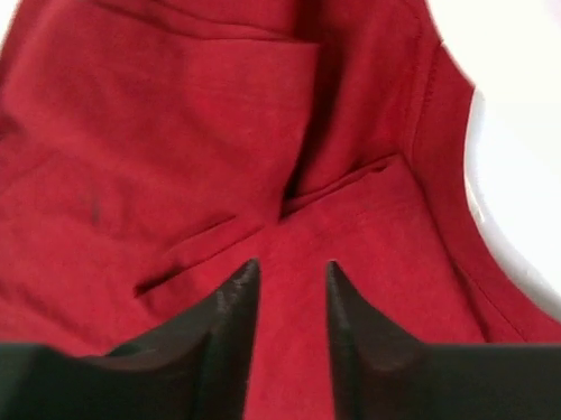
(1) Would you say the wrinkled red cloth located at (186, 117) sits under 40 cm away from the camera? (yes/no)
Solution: Yes
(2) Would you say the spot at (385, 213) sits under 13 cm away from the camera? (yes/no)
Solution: No
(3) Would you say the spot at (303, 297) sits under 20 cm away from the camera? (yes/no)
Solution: No
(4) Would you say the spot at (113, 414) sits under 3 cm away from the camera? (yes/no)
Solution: No
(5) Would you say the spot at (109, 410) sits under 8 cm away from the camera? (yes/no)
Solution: Yes
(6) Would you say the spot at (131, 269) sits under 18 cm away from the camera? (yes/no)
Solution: No
